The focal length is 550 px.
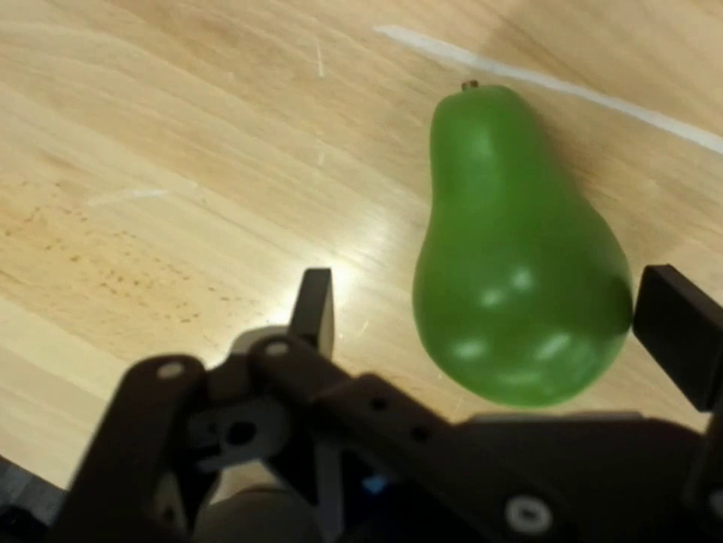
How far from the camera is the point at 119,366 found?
0.313 meters

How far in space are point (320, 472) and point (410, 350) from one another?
0.448 feet

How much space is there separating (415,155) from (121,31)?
0.121 meters

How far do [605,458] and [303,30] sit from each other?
0.540 ft

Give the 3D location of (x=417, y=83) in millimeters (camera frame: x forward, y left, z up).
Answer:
(183, -19, 62)

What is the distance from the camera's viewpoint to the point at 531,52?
0.166m

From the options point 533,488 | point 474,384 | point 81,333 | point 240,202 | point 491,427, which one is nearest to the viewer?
point 533,488

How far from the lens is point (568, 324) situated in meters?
0.134

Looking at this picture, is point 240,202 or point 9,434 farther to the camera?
point 9,434

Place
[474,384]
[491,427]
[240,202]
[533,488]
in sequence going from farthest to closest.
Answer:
[240,202]
[474,384]
[491,427]
[533,488]

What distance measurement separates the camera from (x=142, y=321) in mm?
288

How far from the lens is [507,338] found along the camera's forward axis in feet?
0.445

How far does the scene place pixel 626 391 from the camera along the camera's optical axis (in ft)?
0.666

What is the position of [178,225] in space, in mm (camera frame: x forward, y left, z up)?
(251, 81, 20)

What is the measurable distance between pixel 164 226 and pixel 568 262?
184mm

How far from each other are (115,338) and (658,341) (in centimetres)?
26.4

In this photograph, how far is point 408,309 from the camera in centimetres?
22.4

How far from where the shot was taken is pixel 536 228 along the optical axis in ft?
0.455

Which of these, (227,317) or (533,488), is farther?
(227,317)

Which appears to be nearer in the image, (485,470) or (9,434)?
(485,470)

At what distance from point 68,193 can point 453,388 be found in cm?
19.7

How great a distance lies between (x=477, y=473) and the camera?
72 millimetres

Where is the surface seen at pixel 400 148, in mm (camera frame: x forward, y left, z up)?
(195, -14, 43)
